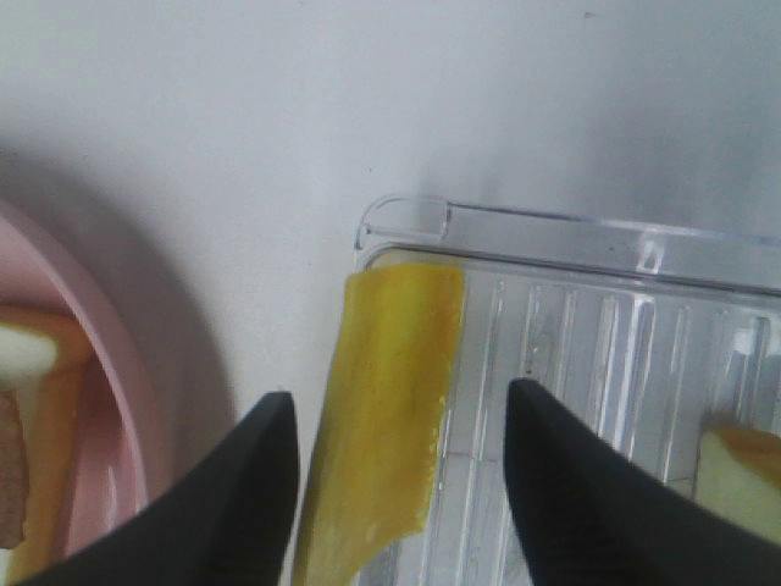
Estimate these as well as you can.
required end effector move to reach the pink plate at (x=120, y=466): 82 mm left, 51 mm down and 55 mm forward
